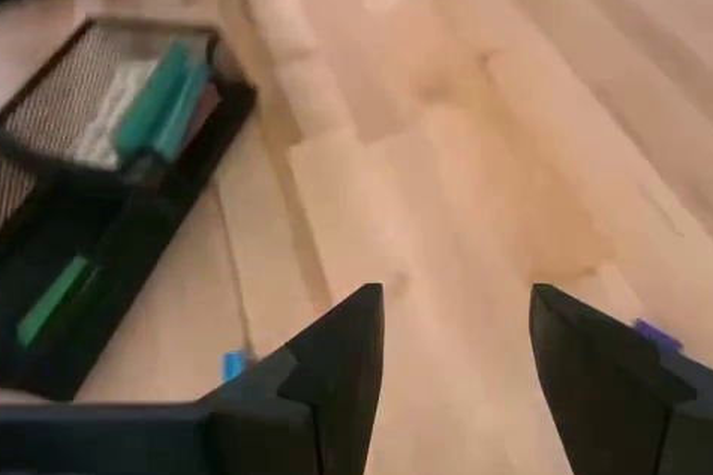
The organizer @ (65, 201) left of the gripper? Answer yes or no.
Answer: Yes.
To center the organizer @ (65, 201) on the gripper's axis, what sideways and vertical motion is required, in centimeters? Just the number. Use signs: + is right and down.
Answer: -20.7, 2.8
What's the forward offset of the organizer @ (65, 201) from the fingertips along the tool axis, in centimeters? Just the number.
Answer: 16.1
